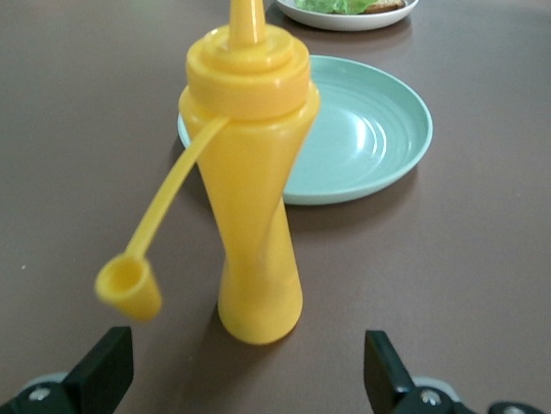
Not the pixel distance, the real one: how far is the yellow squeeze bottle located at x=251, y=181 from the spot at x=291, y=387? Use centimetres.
About 11.6 centimetres

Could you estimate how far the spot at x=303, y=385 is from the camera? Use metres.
About 0.192 metres

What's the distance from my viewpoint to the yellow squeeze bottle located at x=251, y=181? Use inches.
About 4.9 inches

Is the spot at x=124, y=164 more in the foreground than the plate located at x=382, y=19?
Yes

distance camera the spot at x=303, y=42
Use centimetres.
About 47.0 centimetres

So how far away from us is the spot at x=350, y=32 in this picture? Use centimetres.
About 48.9 centimetres

